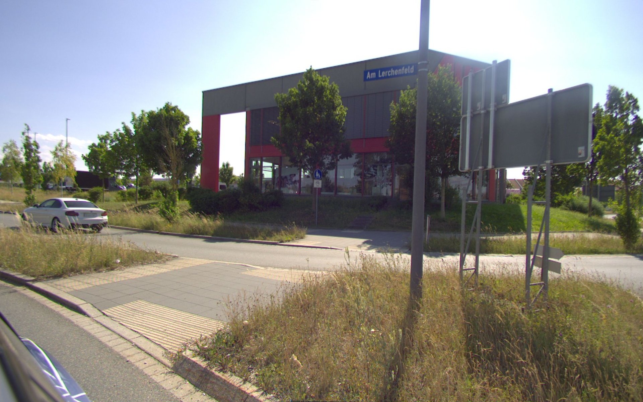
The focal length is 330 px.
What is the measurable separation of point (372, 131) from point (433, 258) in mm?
18216

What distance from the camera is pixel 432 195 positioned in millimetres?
21321

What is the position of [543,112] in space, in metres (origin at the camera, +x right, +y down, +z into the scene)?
(2.93, -1.10, 4.32)

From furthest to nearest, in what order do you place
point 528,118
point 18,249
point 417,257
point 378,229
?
point 378,229 > point 417,257 > point 18,249 > point 528,118

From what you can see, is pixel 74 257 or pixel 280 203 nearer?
pixel 74 257

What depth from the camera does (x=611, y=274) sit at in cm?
729

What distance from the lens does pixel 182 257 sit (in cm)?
881

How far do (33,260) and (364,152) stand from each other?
22.5 metres

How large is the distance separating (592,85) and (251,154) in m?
30.1

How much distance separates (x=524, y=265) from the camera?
857 centimetres

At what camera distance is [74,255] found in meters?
6.61

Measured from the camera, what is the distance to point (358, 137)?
2672cm

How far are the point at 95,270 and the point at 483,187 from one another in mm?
7287

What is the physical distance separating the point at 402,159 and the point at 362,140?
9300mm

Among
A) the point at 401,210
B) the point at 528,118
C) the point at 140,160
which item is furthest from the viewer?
the point at 140,160

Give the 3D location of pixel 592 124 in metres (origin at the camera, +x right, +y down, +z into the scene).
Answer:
(3.17, -0.83, 3.83)

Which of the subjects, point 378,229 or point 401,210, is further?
point 401,210

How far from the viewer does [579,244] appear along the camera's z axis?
1137 cm

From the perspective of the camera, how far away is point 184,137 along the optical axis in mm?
26499

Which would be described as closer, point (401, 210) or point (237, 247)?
point (237, 247)

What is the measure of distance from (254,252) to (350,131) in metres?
18.7

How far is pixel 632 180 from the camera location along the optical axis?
42.4ft

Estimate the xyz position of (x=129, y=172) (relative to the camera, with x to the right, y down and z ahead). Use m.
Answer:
(-15.73, -2.21, 28.06)
